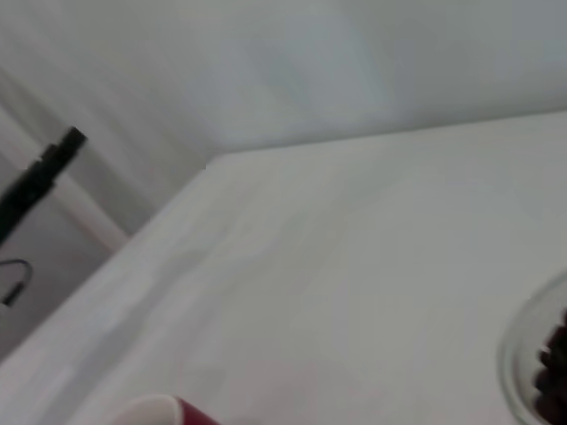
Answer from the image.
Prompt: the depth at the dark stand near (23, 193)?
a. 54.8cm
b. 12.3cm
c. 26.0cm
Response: a

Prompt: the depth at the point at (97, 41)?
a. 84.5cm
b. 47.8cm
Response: a

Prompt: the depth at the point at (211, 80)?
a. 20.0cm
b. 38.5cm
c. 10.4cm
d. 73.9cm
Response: d

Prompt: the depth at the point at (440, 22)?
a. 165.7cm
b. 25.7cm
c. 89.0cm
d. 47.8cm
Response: d

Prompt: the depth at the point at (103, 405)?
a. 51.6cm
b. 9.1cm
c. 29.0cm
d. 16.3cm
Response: a

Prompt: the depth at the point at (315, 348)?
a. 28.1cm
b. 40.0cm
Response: b

